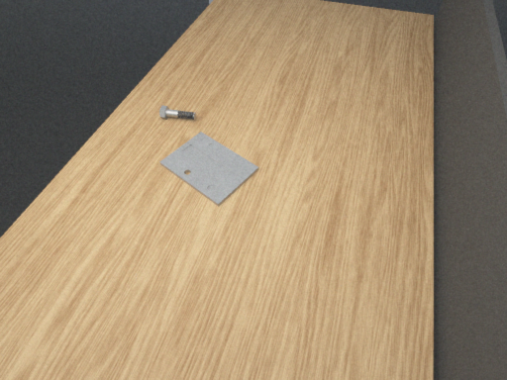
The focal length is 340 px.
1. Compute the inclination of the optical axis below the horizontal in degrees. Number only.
52
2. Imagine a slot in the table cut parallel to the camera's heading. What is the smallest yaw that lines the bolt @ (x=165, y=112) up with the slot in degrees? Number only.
79
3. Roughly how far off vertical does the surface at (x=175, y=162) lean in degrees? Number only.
90
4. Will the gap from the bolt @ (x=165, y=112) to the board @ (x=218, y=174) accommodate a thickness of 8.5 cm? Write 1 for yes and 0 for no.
0
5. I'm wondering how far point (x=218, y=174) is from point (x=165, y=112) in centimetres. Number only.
24.9
